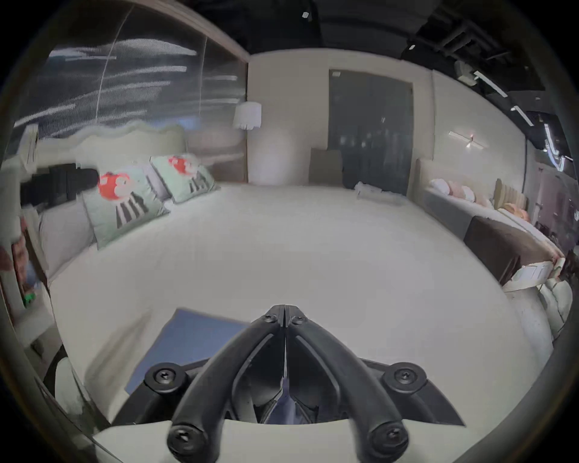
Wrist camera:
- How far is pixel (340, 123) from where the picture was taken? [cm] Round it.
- I'd estimate 227 cm.
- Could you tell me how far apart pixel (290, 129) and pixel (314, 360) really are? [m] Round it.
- It's about 2.93 m.
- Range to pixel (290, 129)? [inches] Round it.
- Roughly 96 in.
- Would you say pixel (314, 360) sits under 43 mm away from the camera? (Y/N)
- N
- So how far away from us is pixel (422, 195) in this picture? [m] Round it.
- It's about 2.11 m away.
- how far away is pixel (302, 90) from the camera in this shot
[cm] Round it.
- 213 cm.
